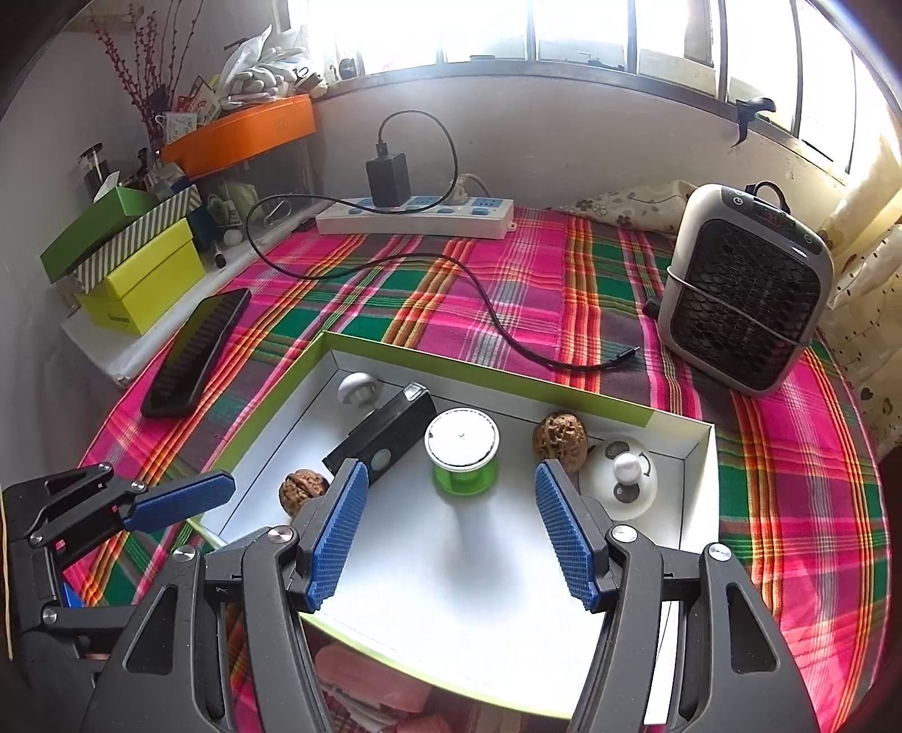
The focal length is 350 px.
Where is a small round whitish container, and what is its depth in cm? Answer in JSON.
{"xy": [461, 438], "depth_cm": 15.5}
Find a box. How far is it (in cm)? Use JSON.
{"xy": [164, 263], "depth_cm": 32.6}
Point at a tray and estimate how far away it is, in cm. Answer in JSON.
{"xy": [452, 591], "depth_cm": 13.6}
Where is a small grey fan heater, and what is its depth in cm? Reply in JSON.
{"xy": [740, 329], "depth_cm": 16.5}
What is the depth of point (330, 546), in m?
0.078
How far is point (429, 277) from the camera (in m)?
0.310
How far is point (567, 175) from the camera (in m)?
0.410
